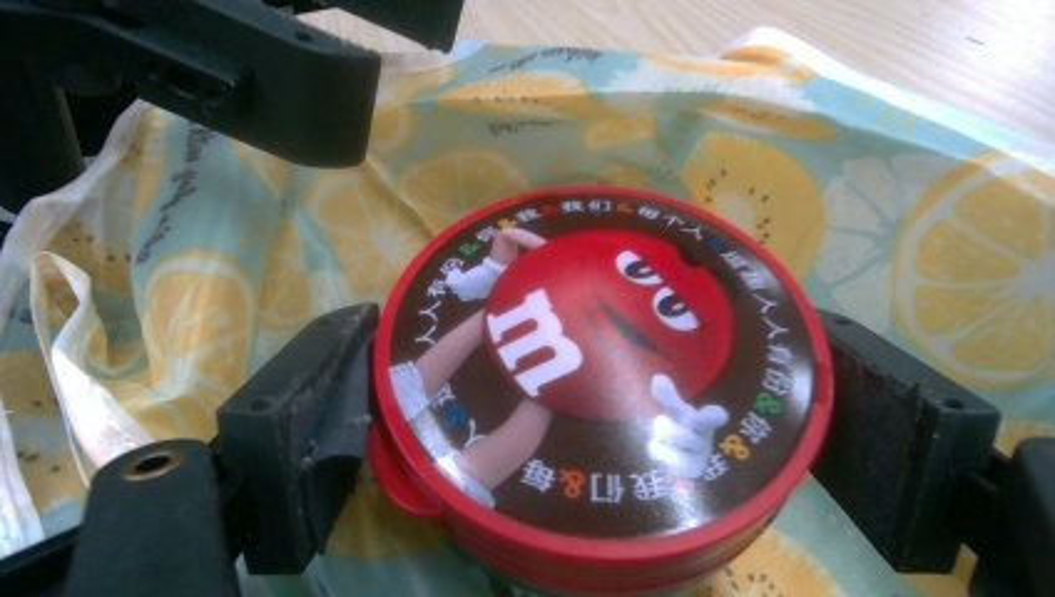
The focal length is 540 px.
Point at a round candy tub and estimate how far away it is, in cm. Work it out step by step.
Pixel: (603, 366)
Edge pixels: (416, 260), (774, 512)
Apparent span = √((774 - 416)² + (512 - 260)²) = 438 px
True span ≈ 5.9 cm
Distance from the camera = focal length · true span / apparent span = 540 · 5.9 / 438 = 7.3 cm
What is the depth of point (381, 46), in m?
0.28
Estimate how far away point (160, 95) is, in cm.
9.3
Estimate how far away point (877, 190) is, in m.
0.10
